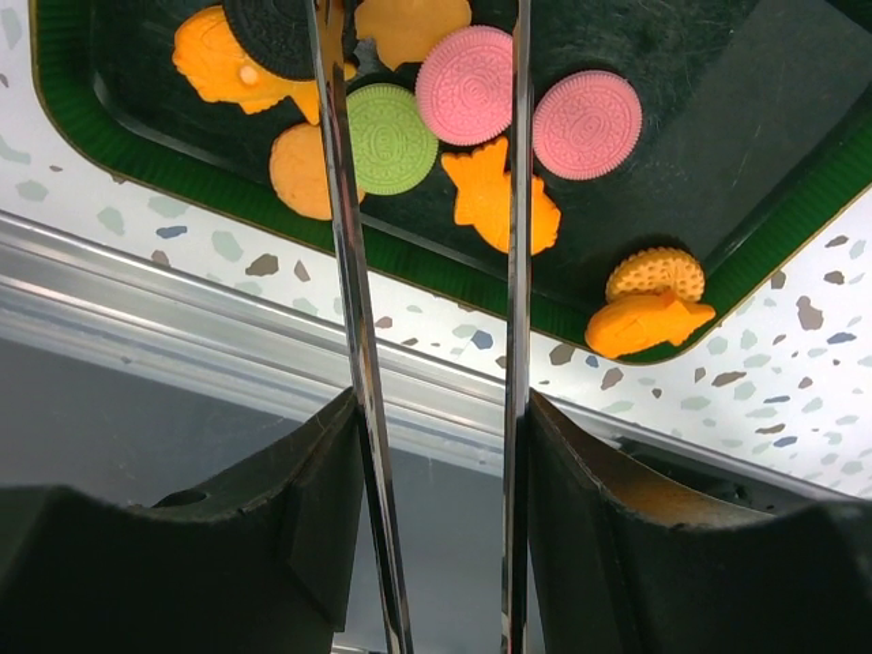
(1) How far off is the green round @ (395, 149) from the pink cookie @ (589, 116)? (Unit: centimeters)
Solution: 7.9 centimeters.
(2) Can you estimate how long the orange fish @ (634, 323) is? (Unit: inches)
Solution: 2.6 inches.
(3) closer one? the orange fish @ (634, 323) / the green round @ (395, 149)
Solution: The green round.
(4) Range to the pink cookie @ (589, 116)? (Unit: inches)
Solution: 8.4 inches.
